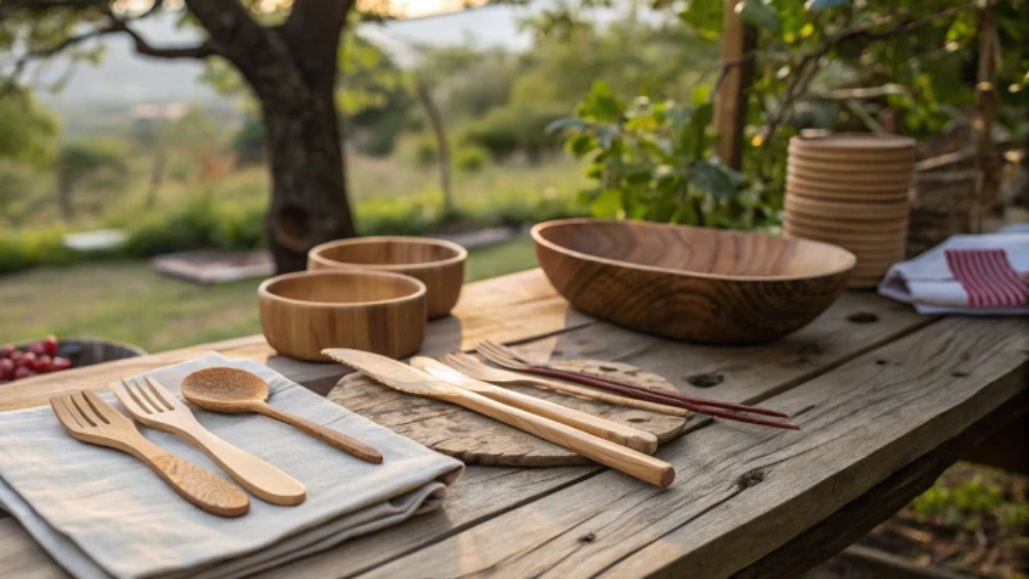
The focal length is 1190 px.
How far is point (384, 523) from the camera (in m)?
0.65
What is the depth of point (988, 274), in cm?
110.9
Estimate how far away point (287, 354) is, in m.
0.92
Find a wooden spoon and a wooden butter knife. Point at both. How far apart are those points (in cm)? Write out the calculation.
Wooden spoon: pixel (257, 400), depth ≈ 75.9 cm
Wooden butter knife: pixel (505, 414), depth ≈ 76.0 cm
Gap across the image ≈ 15.8 cm
Depth gap = 76.0 − 75.9 = 0.1 cm
Distance = √(gap across the image² + depth gap²) = √(15.8² + 0.1²) = 15.8 cm
